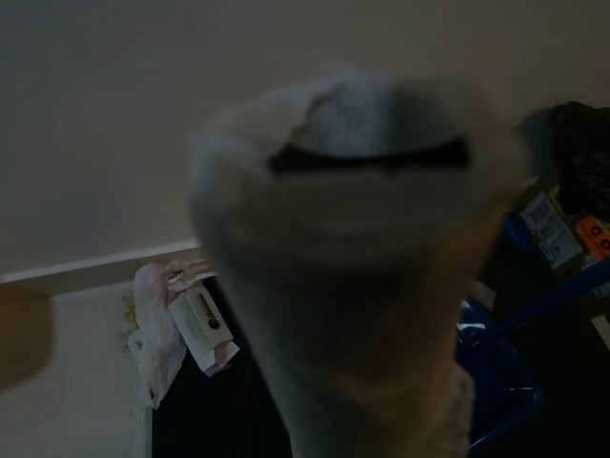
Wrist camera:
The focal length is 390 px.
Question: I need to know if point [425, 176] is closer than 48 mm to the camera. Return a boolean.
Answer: False

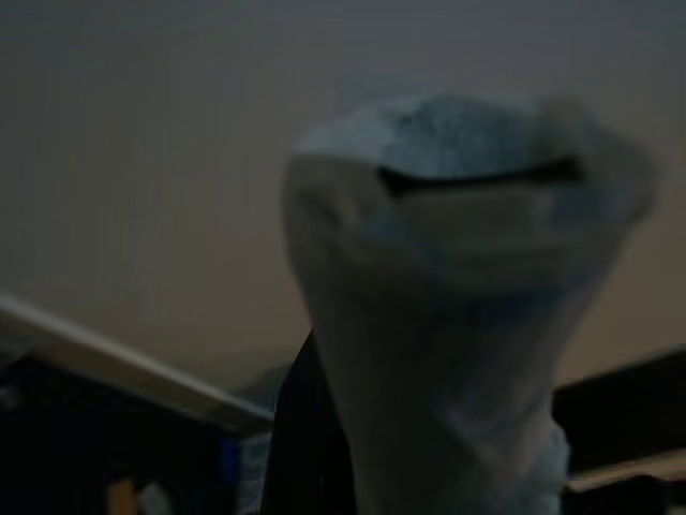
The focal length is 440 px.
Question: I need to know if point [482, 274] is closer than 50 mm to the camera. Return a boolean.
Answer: False

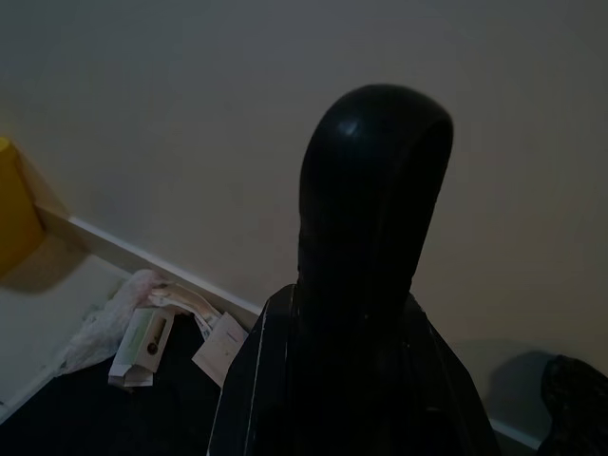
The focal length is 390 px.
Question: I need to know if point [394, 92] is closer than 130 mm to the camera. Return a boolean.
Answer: True

